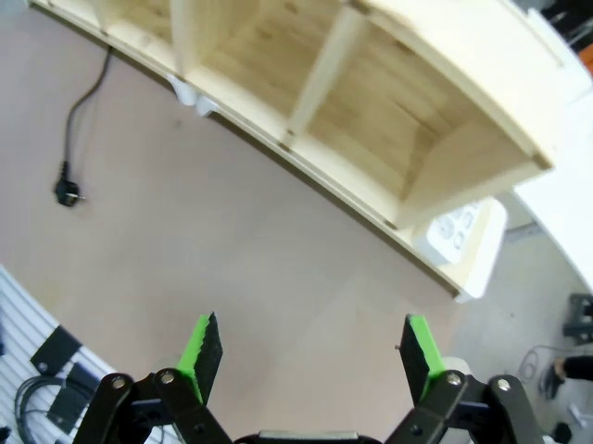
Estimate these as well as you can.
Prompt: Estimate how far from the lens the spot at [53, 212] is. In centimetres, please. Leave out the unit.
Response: 41.6

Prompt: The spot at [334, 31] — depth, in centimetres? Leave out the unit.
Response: 25.2

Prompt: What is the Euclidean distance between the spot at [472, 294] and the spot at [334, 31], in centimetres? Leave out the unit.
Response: 46.6

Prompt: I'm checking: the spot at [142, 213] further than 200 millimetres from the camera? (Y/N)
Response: Y

